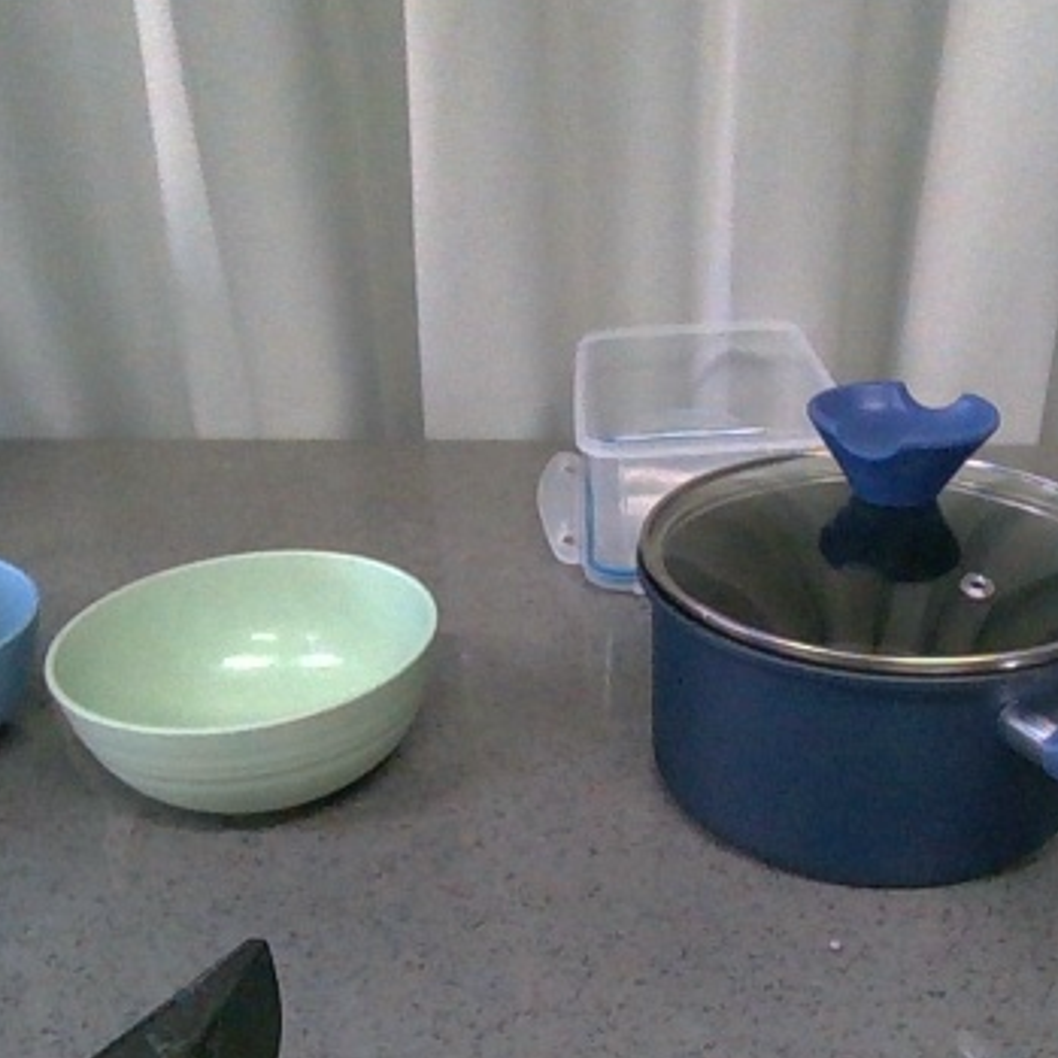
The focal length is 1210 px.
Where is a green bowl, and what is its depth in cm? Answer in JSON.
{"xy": [253, 680], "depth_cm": 48.8}
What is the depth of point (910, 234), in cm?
71.6
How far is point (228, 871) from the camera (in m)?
0.403
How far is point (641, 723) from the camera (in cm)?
48.3
